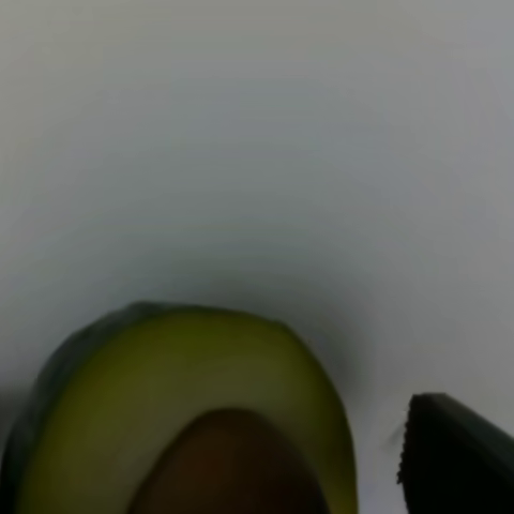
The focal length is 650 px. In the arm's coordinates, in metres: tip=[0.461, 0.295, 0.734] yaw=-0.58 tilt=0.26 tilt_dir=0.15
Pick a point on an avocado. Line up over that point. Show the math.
Avocado: pixel (182, 397)
Going straight down, the gripper lands at: (195, 419)
Error right in the image ≈ -0.006 m
Error up in the image ≈ 0.015 m
Image right, in the arm's axes = (cos(yaw), sin(yaw)) = (cos(-0.58), sin(-0.58)) = (0.836, -0.548)
Image up, in the arm's axes = (-sin(yaw), cos(yaw)) = (0.548, 0.836)
Move = error right · image right + error up · image up = -0.006 · (0.836, -0.548) + 0.015 · (0.548, 0.836) = (0.003, 0.016) m
Target = tip + move = (0.461, 0.295) + (0.003, 0.016) = (0.464, 0.311) m
Length of the move = √(0.003² + 0.016²) = 0.016 m
Already lined up (within 0.02 m)? 0.016 < 0.02, so yes
